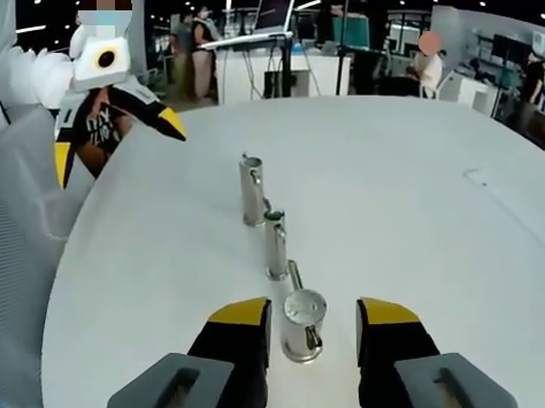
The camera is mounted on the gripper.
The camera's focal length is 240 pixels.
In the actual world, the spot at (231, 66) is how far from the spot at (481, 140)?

75.3 inches

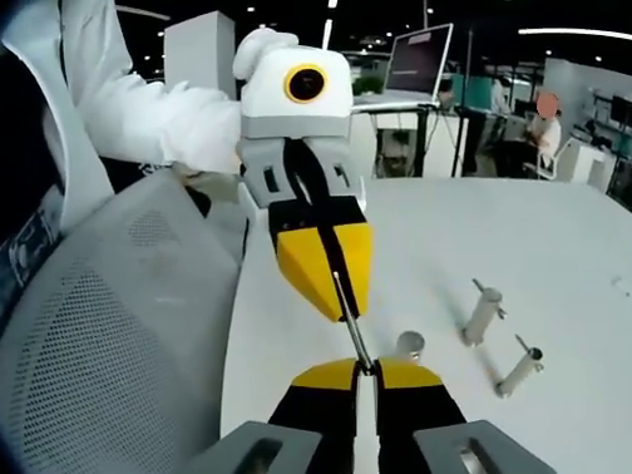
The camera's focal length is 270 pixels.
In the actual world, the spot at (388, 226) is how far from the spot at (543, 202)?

17.4 inches

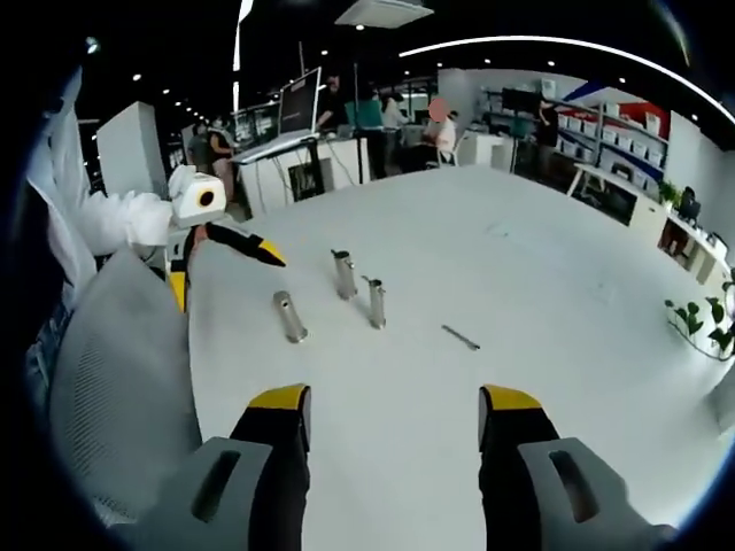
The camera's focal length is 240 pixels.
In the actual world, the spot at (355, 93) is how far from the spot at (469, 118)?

166.8 inches

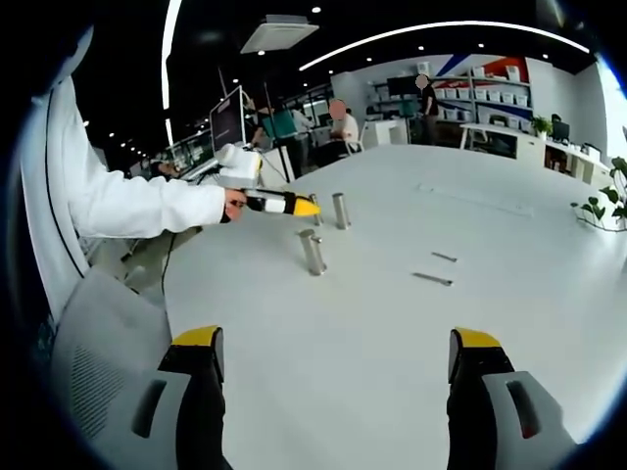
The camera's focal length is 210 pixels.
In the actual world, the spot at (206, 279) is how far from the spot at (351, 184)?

17.4 inches

